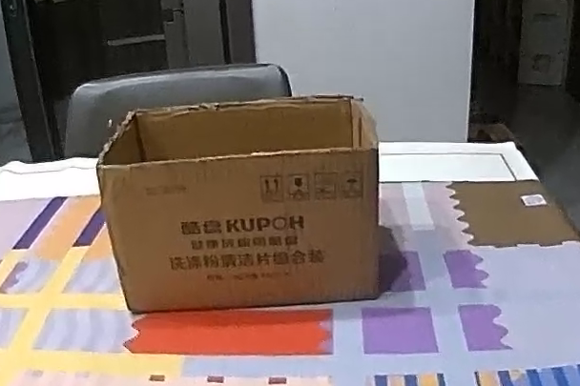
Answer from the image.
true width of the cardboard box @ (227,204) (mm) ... 232
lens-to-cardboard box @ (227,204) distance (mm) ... 478
